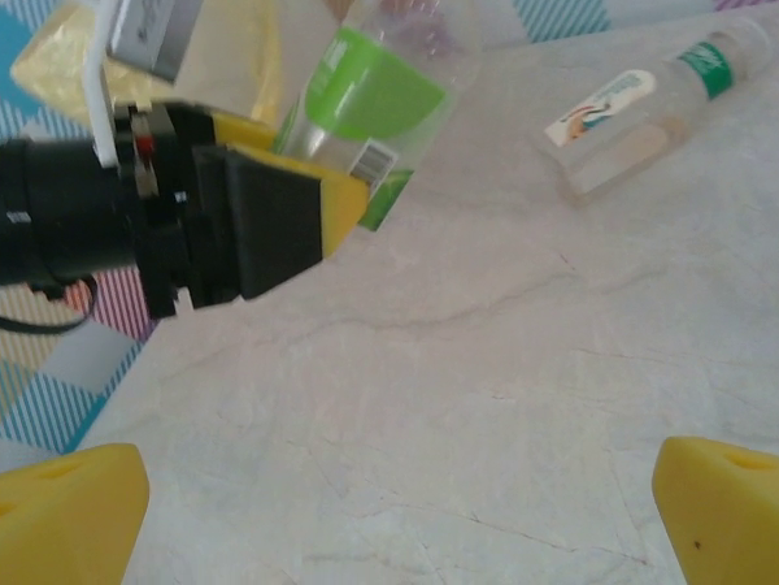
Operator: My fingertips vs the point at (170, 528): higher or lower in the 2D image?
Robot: higher
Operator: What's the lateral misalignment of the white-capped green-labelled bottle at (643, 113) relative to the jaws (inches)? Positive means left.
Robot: -6.7
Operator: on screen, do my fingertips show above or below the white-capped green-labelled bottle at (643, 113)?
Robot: below
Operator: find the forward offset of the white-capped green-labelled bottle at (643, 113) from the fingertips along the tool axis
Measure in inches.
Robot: 11.5
